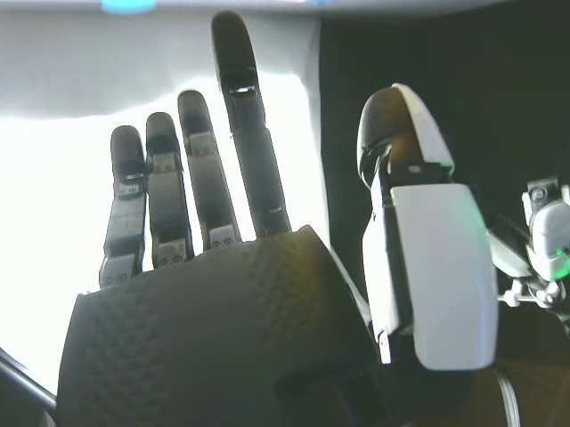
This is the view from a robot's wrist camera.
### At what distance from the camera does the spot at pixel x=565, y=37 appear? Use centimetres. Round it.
39

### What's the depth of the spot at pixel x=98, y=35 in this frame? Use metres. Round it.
0.36

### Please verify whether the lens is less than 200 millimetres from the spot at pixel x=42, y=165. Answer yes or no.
no

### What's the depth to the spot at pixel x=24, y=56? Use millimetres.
331

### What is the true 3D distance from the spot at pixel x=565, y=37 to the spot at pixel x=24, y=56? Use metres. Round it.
0.76

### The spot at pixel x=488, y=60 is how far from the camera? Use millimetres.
475

